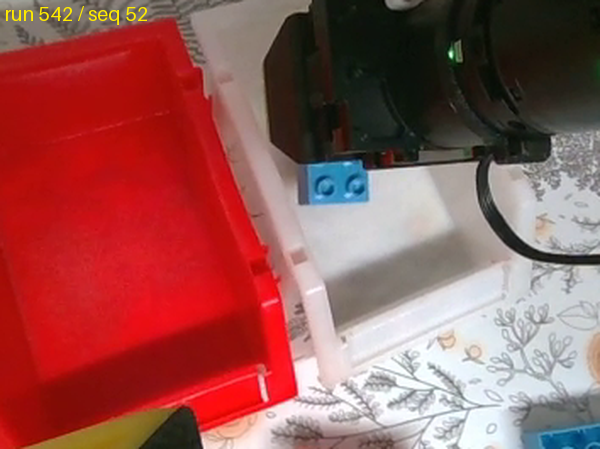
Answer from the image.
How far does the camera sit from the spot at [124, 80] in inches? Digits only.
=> 12.9
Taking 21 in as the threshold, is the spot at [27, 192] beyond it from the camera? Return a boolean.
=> False
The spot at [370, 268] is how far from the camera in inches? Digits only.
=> 14.4
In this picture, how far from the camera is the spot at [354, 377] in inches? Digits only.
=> 13.8
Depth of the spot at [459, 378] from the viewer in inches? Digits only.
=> 14.0
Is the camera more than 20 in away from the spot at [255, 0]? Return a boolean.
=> False
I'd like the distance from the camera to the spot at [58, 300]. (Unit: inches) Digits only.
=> 13.6
